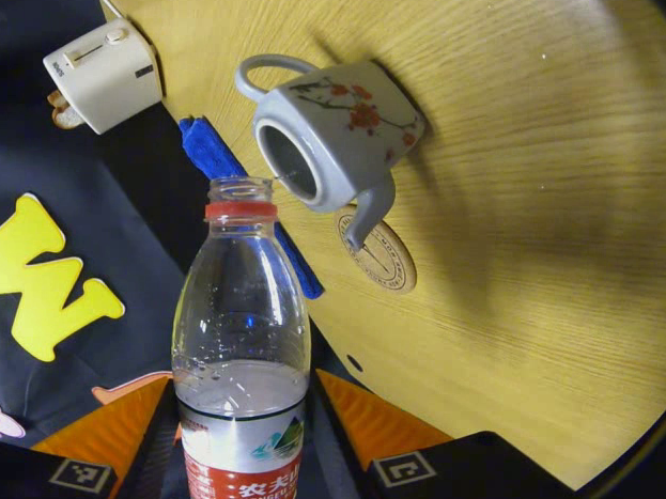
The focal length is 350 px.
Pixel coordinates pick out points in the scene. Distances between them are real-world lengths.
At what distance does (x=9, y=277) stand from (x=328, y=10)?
2.414ft

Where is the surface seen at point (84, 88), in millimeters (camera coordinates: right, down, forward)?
(-318, -253, 315)

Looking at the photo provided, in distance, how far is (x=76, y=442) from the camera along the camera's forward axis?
63 millimetres

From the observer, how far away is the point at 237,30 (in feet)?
0.63

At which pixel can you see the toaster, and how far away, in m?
(103, 75), 0.321 m

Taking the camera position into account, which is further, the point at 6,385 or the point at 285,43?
the point at 6,385

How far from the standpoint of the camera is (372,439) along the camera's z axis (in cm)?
9.0

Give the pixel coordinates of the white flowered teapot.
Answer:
[338, 130]

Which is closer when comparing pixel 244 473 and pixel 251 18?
pixel 244 473

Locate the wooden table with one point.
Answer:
(525, 168)

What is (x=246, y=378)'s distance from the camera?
10.3 cm

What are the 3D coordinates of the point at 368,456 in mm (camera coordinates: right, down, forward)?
(15, 66, 80)

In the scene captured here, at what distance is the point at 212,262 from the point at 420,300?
19.8 cm

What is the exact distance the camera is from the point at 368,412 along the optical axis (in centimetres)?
10.6

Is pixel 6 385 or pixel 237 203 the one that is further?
pixel 6 385

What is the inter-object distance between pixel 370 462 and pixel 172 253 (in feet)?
1.99

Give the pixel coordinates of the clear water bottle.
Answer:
(242, 317)

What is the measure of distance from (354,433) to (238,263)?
0.08 meters

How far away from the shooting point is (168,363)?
0.63m

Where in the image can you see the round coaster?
[384, 259]

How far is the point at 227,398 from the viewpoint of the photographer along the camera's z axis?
10.0 centimetres

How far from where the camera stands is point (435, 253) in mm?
213
